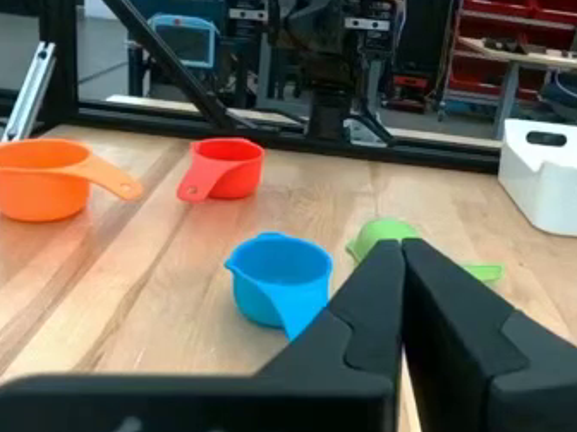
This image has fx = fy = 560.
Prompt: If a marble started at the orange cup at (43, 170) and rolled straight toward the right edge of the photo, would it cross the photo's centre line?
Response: yes

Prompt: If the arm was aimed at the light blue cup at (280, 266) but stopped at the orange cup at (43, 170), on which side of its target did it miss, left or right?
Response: left

